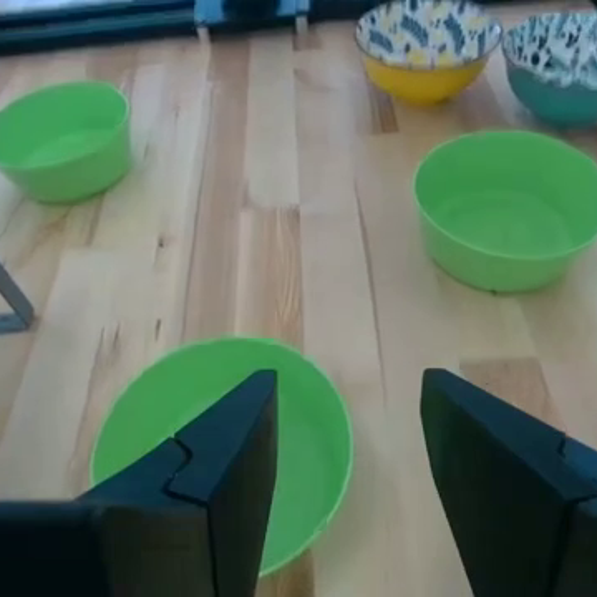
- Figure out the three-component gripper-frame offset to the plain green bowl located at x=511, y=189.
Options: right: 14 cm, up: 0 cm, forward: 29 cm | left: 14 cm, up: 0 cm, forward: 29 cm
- right: 14 cm, up: 0 cm, forward: 29 cm
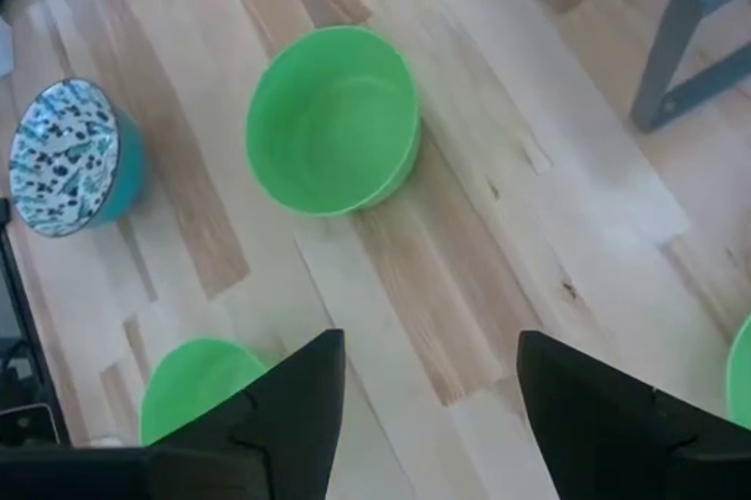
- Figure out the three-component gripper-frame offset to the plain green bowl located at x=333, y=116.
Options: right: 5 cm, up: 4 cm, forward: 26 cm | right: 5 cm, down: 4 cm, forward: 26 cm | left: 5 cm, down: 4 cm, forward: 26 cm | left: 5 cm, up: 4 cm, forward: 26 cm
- left: 5 cm, up: 4 cm, forward: 26 cm
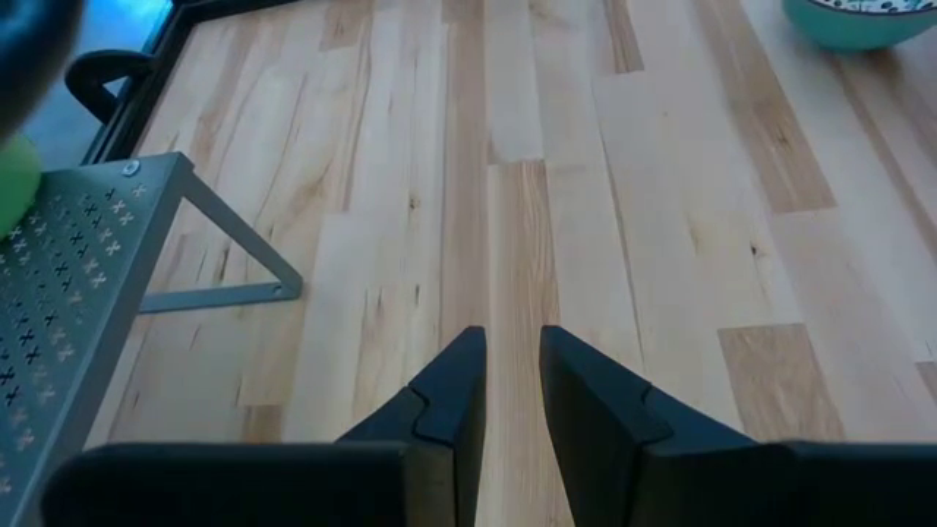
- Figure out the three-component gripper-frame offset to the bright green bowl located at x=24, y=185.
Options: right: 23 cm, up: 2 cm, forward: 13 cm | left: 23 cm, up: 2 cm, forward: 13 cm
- left: 23 cm, up: 2 cm, forward: 13 cm
